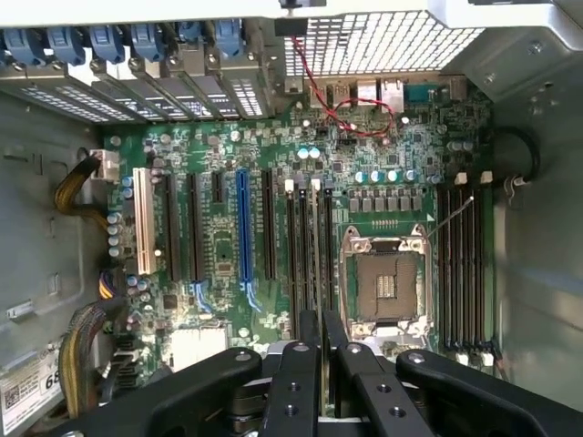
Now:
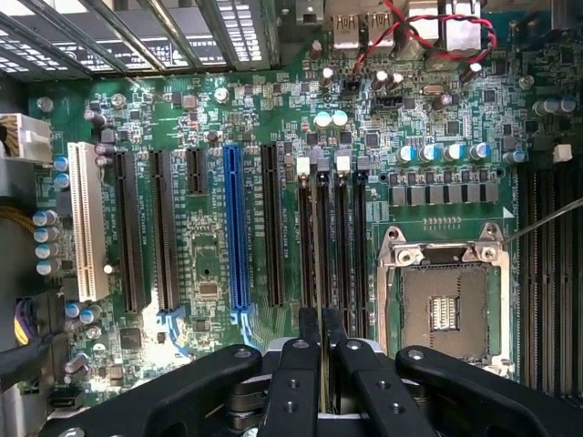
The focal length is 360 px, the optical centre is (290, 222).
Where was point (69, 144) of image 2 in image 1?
[134, 169]
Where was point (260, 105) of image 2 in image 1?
[261, 142]
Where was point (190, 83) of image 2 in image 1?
[214, 127]
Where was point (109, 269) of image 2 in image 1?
[159, 253]
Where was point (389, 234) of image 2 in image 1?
[348, 231]
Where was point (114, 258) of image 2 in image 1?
[160, 245]
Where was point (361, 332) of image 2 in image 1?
[328, 299]
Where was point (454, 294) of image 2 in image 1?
[392, 273]
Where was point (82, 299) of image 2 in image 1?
[140, 273]
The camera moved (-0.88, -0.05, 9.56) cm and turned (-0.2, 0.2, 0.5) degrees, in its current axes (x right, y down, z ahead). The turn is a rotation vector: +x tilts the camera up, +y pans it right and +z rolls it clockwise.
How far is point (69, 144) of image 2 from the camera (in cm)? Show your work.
In image 1: (134, 169)
Lens distortion: small
With the camera's turn undone = (134, 169) rotated by (0.2, -0.2, -0.5) degrees = (132, 169)
Parallax in x = 132 - 69 = 63 px
Pixels from centre = 132 - 290 = -158 px
Depth = (focal length × move right - pixels from centre × move ahead) / parallax = (360 × (-0.88) - (-158) × 9.56) / 63 = (-316.8 - (-1510.48)) / 63 = 1193.68 / 63 = 18.9 cm
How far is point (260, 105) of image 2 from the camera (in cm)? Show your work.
In image 1: (261, 142)
Lens distortion: small
With the camera's turn undone = (261, 142) rotated by (0.2, -0.2, -0.5) degrees = (259, 141)
Parallax in y = 141 - 105 = 36 px
Pixels from centre = 141 - 222 = -81 px
Depth = (focal length × move down - pixels from centre × move ahead) / parallax = (360 × (-0.05) - (-81) × 9.56) / 36 = (-18 - (-774.36)) / 36 = 756.36 / 36 = 21.0 cm
